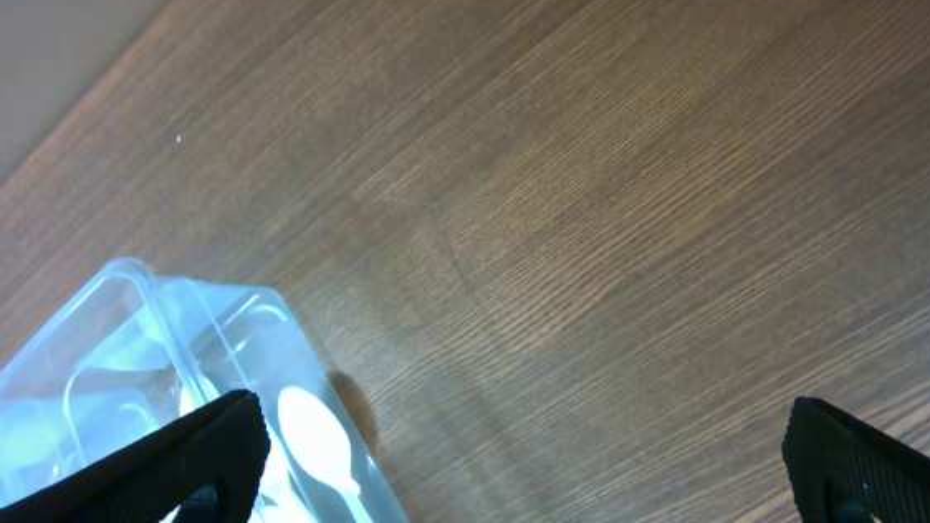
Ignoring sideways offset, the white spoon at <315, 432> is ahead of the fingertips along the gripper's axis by 15.8 cm.
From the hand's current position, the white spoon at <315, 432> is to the left.
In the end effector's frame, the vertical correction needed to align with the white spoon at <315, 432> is 16.7 cm down.
